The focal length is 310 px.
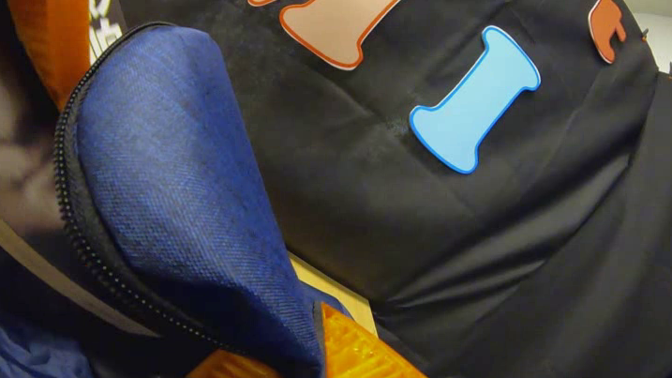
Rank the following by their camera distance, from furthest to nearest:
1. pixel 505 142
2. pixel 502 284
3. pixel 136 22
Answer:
pixel 502 284
pixel 505 142
pixel 136 22

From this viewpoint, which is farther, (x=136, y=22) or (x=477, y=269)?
(x=477, y=269)

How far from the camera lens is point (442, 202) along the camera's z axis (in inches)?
20.60

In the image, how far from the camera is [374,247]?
544 millimetres

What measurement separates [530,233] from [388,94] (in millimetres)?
491

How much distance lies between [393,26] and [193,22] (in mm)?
325

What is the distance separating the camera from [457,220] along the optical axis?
1.781ft

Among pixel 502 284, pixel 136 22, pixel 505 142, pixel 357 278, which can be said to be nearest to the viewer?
pixel 136 22

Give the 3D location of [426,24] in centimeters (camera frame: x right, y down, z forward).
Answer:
(15.7, -30.2, 40.8)

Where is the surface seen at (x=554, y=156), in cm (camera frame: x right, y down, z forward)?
(48.6, -7.4, 53.0)

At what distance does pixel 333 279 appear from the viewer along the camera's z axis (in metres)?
0.576

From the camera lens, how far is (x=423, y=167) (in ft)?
1.625

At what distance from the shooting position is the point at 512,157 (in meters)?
0.514

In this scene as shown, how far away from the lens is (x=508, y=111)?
19.00 inches

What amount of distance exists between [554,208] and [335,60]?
2.019 ft

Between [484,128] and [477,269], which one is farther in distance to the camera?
[477,269]

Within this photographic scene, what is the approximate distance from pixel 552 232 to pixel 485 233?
9.35 inches

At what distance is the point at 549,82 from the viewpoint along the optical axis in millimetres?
477

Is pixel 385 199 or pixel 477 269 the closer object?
pixel 385 199

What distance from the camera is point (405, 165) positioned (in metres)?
0.491

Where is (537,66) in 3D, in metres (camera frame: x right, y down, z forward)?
(0.421, -0.275, 0.463)

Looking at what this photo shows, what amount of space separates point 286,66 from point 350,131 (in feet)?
0.505

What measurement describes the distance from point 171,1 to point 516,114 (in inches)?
26.45
